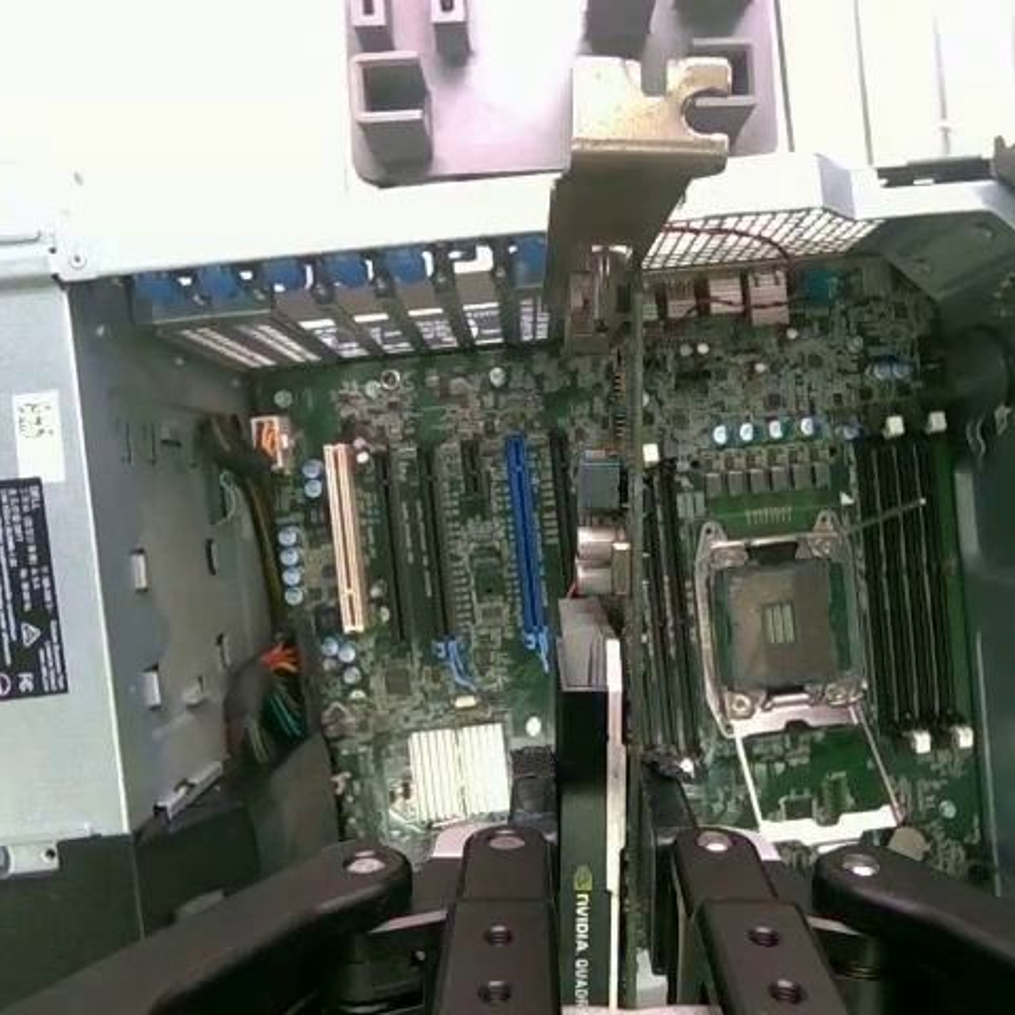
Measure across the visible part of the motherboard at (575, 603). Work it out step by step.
Real span ≈ 31.1 cm
Opposite edges: (304, 631), (956, 564)
Span in the image = √((956 − 304)² + (631 − 564)²) = 655 px
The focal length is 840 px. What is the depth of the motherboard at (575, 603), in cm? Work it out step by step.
Distance = focal length × real span ÷ span in the image = 840 × 31.1 ÷ 655 = 39.9 cm
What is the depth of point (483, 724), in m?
0.39
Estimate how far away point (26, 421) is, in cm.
24.2
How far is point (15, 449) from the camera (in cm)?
24.2
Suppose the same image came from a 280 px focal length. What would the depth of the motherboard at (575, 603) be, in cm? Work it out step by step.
Distance = focal length × real span ÷ span in the image = 280 × 31.1 ÷ 655 = 13.3 cm
